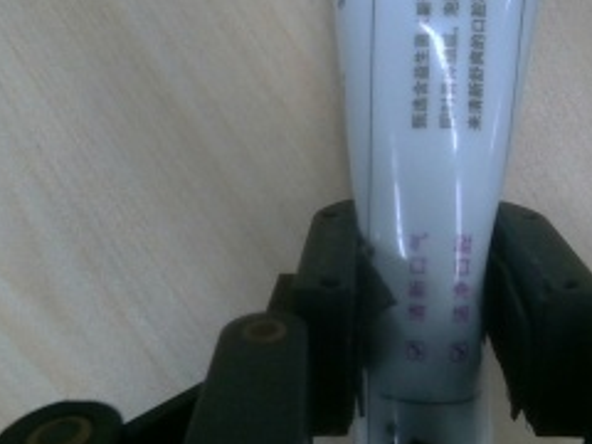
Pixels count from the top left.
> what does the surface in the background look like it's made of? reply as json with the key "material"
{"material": "wood"}
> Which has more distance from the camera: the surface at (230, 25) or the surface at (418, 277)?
The surface at (230, 25).
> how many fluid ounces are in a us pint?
16 fluid ounces
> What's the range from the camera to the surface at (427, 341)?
78 mm.
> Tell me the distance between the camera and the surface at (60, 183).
123 mm.
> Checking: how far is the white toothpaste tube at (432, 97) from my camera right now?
72 mm.
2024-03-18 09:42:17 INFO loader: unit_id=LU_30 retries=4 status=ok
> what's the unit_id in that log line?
the unit_id is LU_30.
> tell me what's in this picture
a black gripper is holding a shiny white tube with chinese text on it, over a light wood-grain surface.
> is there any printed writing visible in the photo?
yes, there is
